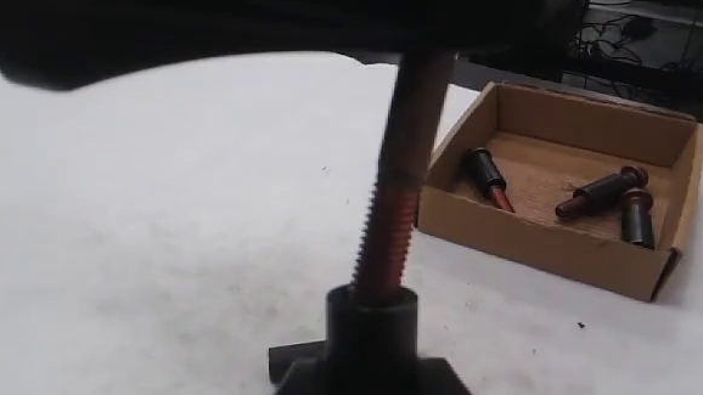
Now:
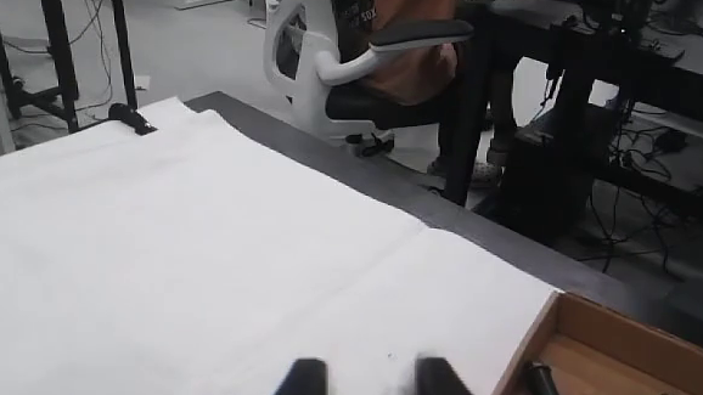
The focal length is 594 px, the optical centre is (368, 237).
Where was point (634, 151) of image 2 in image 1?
[601, 41]
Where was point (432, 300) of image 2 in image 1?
[368, 122]
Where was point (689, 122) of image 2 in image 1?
[653, 6]
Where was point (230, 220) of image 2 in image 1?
[150, 81]
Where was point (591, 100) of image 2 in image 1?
out of view
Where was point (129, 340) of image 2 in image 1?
[44, 187]
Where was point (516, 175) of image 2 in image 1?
hidden
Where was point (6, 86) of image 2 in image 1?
out of view
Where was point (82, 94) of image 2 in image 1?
hidden
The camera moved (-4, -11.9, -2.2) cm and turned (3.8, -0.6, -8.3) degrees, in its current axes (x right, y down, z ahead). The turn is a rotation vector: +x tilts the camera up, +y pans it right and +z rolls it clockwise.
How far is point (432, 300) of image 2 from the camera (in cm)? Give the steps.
In image 1: (368, 122)
Lens distortion: small
Without the rotation = (368, 122) rotated by (-3.8, 0.6, 8.3) degrees = (388, 164)
Parallax in y = 164 − 300 = -136 px
Pixels from centre = 164 − 237 = -73 px
Depth = (focal length × move down − pixels from centre × move ahead) / parallax = (594 × (-11.9) − (-73) × (-2.2)) / (-136) = (-7068.6 − 160.6) / (-136) = -7229.2 / (-136) = 53.2 cm
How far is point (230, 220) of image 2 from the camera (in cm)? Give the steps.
In image 1: (150, 81)
Lens distortion: small
Without the rotation = (150, 81) rotated by (-3.8, 0.6, 8.3) degrees = (182, 94)
Parallax in y = 94 − 220 = -126 px
Pixels from centre = 94 − 237 = -143 px
Depth = (focal length × move down − pixels from centre × move ahead) / parallax = (594 × (-11.9) − (-143) × (-2.2)) / (-126) = (-7068.6 − 314.6) / (-126) = -7383.2 / (-126) = 58.6 cm
